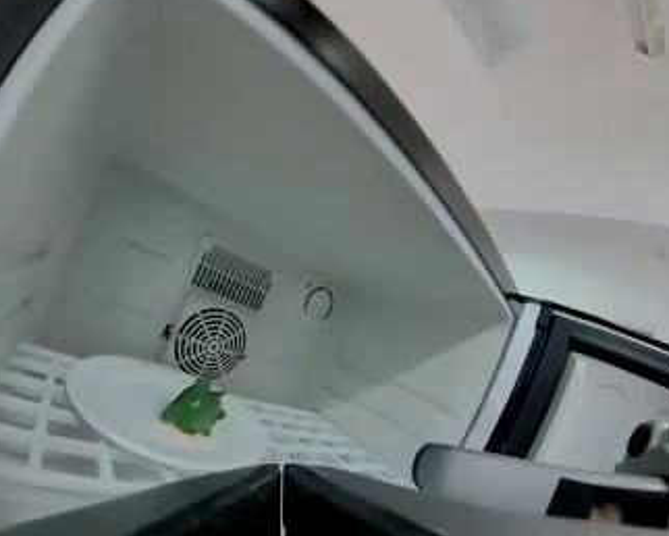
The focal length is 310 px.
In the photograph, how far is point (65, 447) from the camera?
0.10 m

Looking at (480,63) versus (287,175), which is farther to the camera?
(480,63)

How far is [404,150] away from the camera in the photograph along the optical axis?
0.480 feet

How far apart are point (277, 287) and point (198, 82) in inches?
9.96

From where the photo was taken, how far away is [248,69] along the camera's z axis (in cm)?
11.1

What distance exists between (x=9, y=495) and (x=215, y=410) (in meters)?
0.13

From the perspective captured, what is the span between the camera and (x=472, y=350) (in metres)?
0.30

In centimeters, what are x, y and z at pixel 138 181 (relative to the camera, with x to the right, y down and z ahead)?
(-16.8, -8.1, 24.1)

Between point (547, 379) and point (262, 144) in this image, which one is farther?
point (547, 379)

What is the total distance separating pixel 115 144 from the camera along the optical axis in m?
0.20

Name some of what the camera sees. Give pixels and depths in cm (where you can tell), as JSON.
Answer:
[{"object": "strawberry", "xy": [194, 404], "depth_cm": 17.6}, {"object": "plate", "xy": [127, 406]}]

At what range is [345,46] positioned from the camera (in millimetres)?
114

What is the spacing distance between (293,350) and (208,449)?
215 mm

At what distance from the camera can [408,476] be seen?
0.908 feet

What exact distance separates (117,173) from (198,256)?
10.6 cm

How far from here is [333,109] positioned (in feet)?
0.40

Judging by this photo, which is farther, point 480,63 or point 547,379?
point 480,63

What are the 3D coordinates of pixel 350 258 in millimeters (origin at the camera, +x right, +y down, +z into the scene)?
(15, -9, 303)
